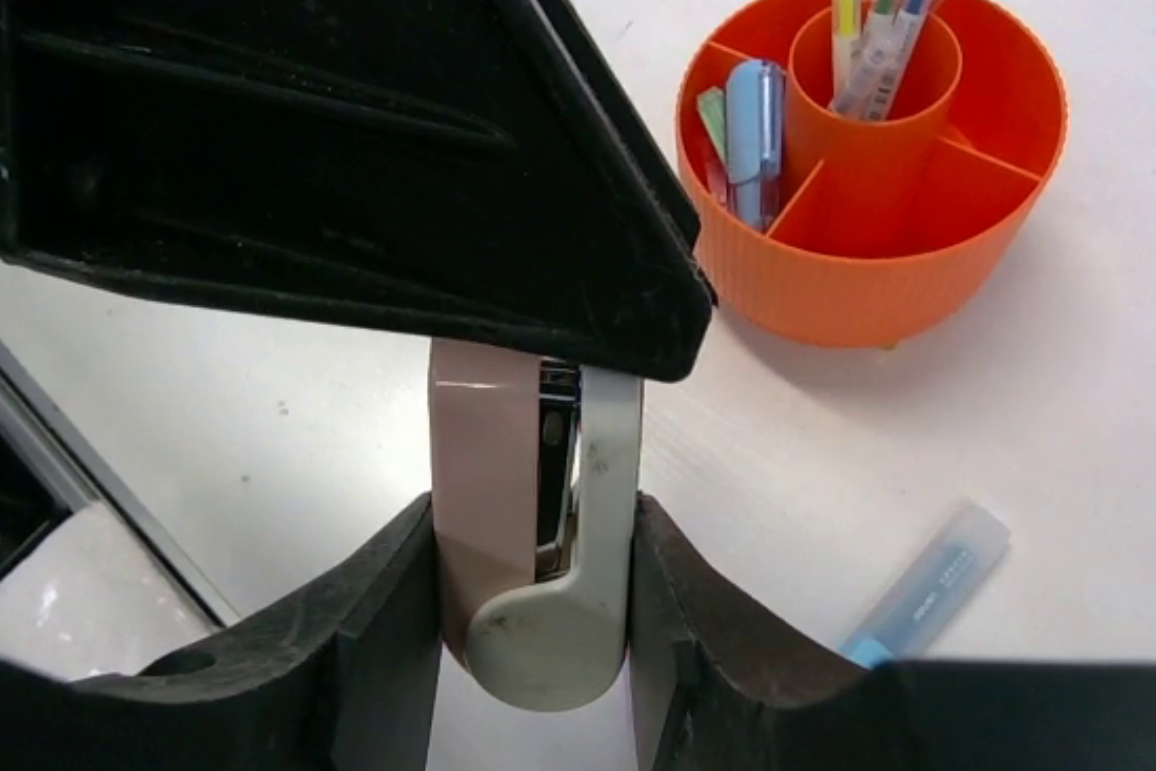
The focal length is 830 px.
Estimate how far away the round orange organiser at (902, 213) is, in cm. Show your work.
Physical size ~ 13.8 cm
Opposite edges: (679, 150), (1046, 178)
Apparent size = sqrt((1046 - 679)**2 + (178 - 150)**2) = 368 px
Depth = focal length * physical size / apparent size = 830 * 13.8 / 368 = 31.1 cm
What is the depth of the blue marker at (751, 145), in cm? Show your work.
Physical size ~ 2.1 cm
Opposite edges: (727, 144), (780, 147)
Apparent size = sqrt((780 - 727)**2 + (147 - 144)**2) = 53 px
Depth = focal length * physical size / apparent size = 830 * 2.1 / 53 = 32.9 cm
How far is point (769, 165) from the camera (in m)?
0.33
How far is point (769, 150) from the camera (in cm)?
33.3
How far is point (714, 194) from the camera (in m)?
0.35
